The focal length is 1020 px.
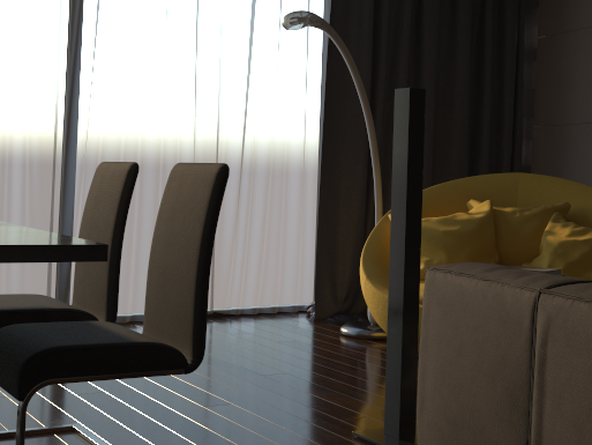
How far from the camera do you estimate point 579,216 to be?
557 cm

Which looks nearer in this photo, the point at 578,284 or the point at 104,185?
the point at 578,284

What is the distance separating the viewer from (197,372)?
16.0ft

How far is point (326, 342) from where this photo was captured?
586 centimetres

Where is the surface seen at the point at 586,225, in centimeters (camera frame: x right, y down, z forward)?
(160, 2, 552)

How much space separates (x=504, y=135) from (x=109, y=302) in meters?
4.83

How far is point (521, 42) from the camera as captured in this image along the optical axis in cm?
764

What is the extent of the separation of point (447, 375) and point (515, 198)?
9.38 ft

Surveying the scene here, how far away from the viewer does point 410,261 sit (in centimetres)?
366

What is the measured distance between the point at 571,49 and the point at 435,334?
4729 millimetres

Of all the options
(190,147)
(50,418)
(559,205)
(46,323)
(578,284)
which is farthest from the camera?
(190,147)

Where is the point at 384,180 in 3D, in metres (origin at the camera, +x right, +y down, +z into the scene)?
(0.62, -0.29, 7.09)

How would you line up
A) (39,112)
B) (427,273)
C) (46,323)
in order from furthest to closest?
1. (39,112)
2. (427,273)
3. (46,323)

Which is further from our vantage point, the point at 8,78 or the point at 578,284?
the point at 8,78

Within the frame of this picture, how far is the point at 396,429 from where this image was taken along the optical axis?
3684mm

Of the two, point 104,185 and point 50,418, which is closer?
point 104,185

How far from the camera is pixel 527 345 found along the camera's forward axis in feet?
8.99

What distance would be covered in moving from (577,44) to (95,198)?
474 centimetres

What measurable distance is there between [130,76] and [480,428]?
13.1 ft

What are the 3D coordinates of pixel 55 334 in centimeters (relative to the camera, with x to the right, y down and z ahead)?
(-64, 30, 279)

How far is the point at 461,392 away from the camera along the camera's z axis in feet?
9.94

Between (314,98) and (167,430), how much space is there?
3.69 m

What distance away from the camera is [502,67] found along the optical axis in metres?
7.59
